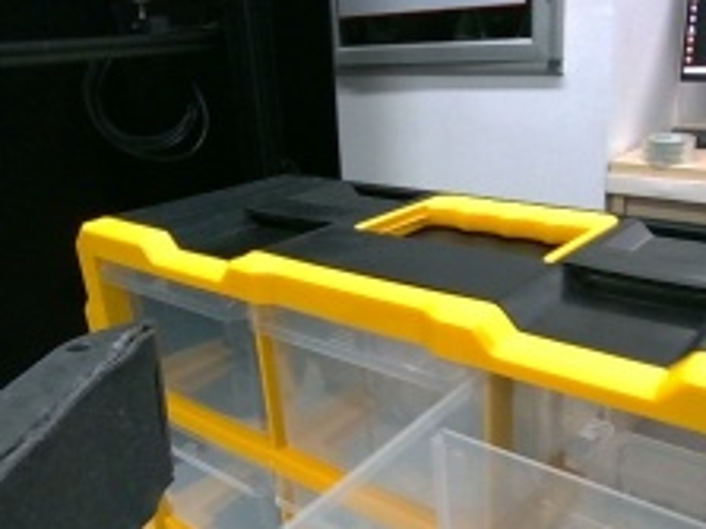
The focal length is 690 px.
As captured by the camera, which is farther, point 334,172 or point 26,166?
point 334,172

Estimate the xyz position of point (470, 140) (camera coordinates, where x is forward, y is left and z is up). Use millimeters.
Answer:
(1492, -257, 266)

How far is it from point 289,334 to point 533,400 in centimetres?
10.8

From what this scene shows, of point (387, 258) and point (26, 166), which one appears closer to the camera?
point (387, 258)

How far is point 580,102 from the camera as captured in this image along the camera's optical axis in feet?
4.313

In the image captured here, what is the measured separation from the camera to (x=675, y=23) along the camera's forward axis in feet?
4.862

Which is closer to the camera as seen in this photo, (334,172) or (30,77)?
(30,77)

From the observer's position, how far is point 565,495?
0.183 m

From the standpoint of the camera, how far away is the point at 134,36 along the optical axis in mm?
1397

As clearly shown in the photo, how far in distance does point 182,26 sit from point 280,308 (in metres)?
1.309

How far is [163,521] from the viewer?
0.439 m

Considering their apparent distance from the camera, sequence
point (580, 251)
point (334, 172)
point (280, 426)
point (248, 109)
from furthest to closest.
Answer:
1. point (334, 172)
2. point (248, 109)
3. point (280, 426)
4. point (580, 251)

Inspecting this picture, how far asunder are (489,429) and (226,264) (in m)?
0.149

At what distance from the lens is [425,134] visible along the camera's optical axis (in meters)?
1.565

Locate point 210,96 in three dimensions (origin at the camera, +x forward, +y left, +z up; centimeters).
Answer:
(157.0, 30.8, 36.6)

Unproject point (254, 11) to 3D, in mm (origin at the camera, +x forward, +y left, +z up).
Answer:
(1448, 194, 511)

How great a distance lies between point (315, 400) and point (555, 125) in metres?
1.183

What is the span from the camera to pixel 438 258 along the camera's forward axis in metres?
0.286

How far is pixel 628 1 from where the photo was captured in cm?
128.4

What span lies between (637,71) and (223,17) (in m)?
0.852

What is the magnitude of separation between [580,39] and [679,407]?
1.250 meters

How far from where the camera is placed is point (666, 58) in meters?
1.470

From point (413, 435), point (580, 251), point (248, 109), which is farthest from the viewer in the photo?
point (248, 109)
